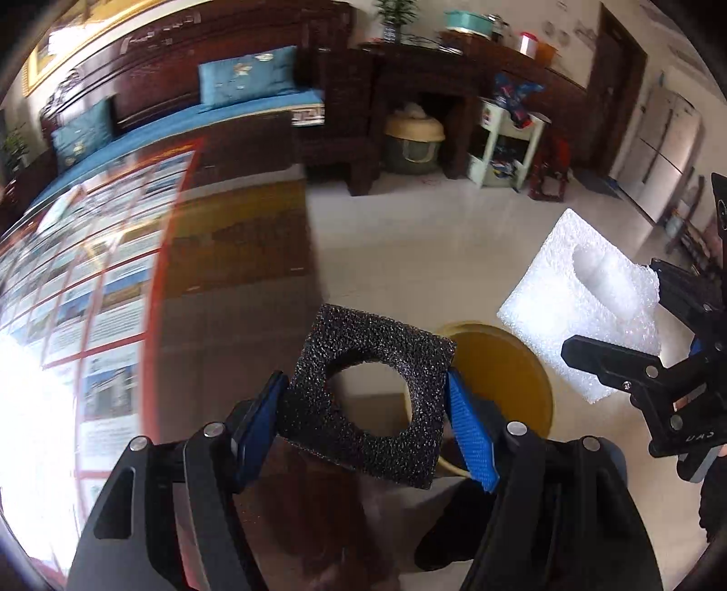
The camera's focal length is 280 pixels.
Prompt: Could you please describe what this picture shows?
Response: A gripper holds a black foam piece with a round hole beside a dark, glossy table, while another gripper on the right holds a white foam piece, with a carved wooden bench and a pale floor in the background.

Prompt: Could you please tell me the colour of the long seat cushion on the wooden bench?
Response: The long seat cushion is blue.

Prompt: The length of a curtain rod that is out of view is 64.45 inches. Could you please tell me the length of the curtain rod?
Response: 64.45 inches

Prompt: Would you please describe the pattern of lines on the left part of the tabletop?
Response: Red lines form a grid around printed pictures and text.

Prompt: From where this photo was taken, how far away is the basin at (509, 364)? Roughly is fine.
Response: 51 cm

